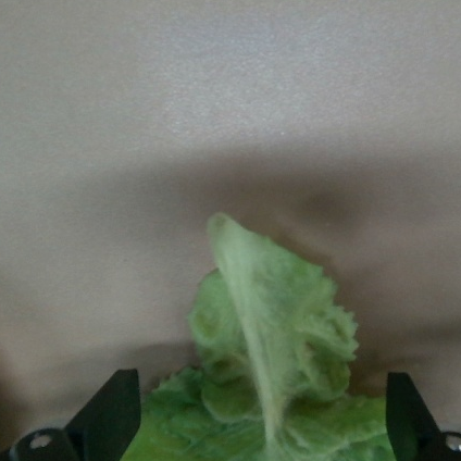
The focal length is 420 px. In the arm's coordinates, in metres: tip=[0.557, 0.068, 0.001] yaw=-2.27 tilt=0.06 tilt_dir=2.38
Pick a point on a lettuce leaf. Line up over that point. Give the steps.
Lettuce leaf: pixel (264, 418)
Going straight down, the gripper lands at: (267, 383)
Error right in the image ≈ -0.001 m
Error up in the image ≈ -0.008 m
Image right, in the arm's axes = (cos(yaw), sin(yaw)) = (cos(-2.27), sin(-2.27)) = (-0.644, -0.765)
Image up, in the arm's axes = (-sin(yaw), cos(yaw)) = (0.765, -0.644)
Move = error right × image right + error up × image up = -0.001 × (-0.644, -0.765) + (-0.008) × (0.765, -0.644) = (-0.005, 0.006) m
Goal = tip + move = (0.557, 0.068) + (-0.005, 0.006) = (0.552, 0.074) m
Length of the move = √((-0.005)² + 0.006²) = 0.008 m
Lined up to begin with (within 0.02 m)? 0.008 < 0.02, so yes
